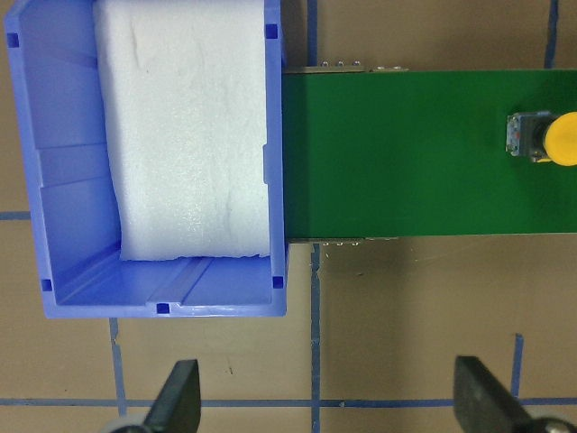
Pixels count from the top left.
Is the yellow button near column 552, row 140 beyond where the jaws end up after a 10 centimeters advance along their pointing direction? Yes
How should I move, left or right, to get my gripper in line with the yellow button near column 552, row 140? In the photo, the yellow button near column 552, row 140 is found to the right of the gripper.
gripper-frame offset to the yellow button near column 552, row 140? Measured from the fingertips in the gripper frame, the yellow button near column 552, row 140 lies 18.1 centimeters right, 9.8 centimeters up and 16.4 centimeters forward.
